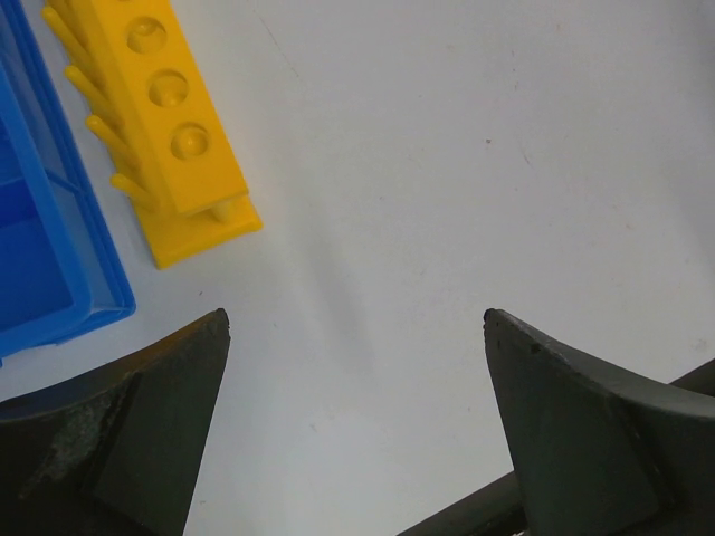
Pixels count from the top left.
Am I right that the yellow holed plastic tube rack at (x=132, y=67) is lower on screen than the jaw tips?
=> No
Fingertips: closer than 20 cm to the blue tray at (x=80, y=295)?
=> Yes
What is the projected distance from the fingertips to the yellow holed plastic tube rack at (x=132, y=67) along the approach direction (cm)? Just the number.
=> 15.0
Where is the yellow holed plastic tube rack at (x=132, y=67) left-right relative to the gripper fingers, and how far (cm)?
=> 12.0 to the left
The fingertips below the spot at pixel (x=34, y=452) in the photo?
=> No
